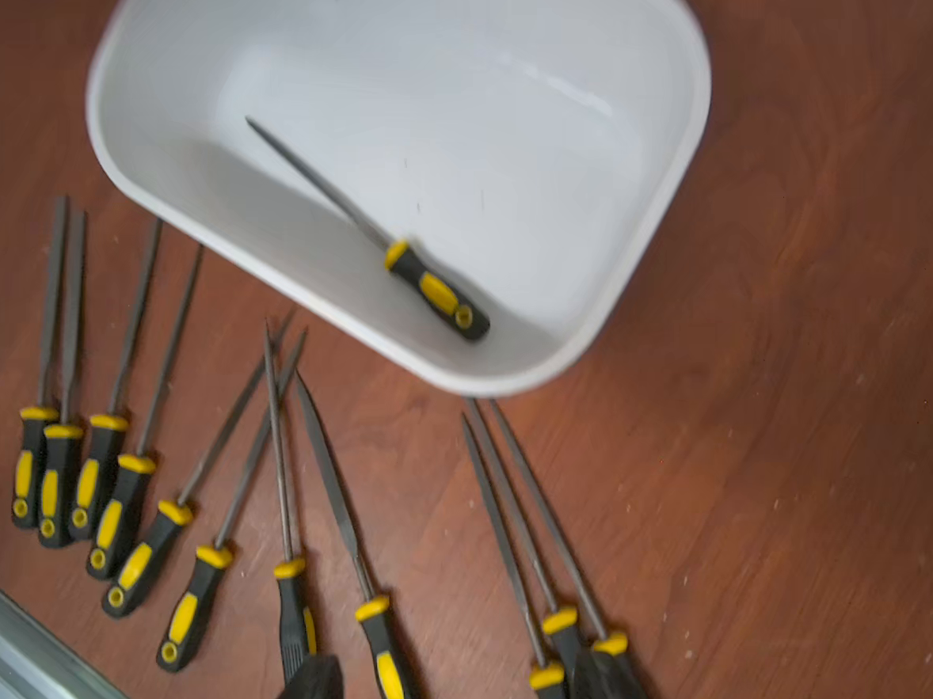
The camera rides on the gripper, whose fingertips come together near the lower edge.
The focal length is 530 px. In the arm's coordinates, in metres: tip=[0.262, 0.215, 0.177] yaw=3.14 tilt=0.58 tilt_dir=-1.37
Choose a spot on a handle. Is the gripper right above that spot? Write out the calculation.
Handle: pixel (447, 298)
Spot straight below the gripper: (514, 538)
Error right in the picture ≈ -0.029 m
Error up in the picture ≈ 0.104 m
Picture right, in the arm's axes = (cos(yaw), sin(yaw)) = (cos(3.14), sin(3.14)) = (-1.000, 0.002)
Picture up, in the arm's axes = (-sin(yaw), cos(yaw)) = (-0.002, -1.000)
Move = error right × picture right + error up × picture up = -0.029 × (-1.000, 0.002) + 0.104 × (-0.002, -1.000) = (0.029, -0.104) m
New position = tip + move = (0.262, 0.215) + (0.029, -0.104) = (0.291, 0.111) m
Distance to move = √(0.029² + (-0.104)²) = 0.108 m
Lined up (within 0.02 m)? 0.108 ≥ 0.02, so no
